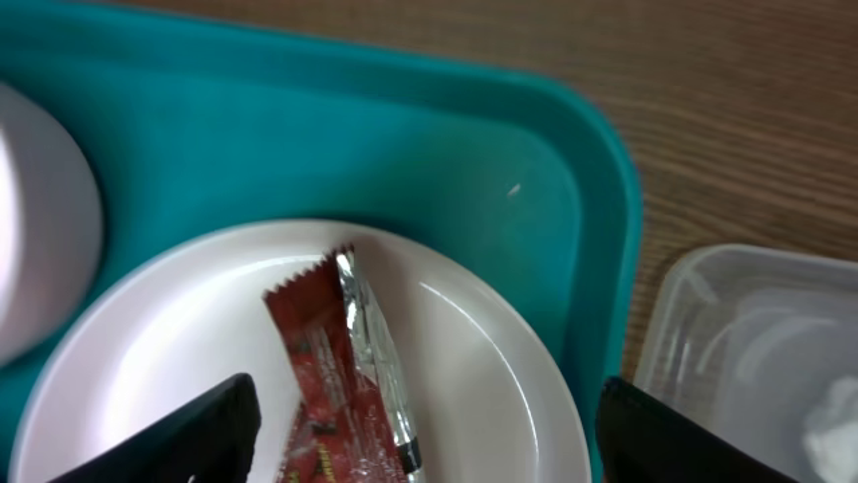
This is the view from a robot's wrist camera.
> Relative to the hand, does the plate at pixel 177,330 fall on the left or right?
Left
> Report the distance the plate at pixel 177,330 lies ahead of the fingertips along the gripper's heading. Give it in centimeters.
5.5cm
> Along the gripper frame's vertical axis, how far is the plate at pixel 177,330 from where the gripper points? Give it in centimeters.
2.3cm down
